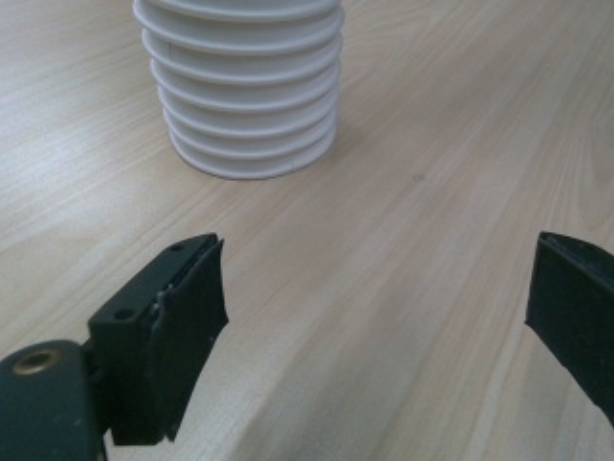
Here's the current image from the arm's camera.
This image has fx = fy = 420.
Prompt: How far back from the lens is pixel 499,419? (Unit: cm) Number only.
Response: 12.8

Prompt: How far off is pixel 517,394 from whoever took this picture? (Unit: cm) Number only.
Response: 13.4

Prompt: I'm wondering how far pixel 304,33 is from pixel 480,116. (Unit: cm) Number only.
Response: 13.7

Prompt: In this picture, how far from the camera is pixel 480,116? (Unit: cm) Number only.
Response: 24.7

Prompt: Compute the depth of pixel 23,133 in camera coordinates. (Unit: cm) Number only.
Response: 22.2

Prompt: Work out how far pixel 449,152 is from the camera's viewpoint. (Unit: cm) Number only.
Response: 22.1

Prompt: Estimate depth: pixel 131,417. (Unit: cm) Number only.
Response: 6.9

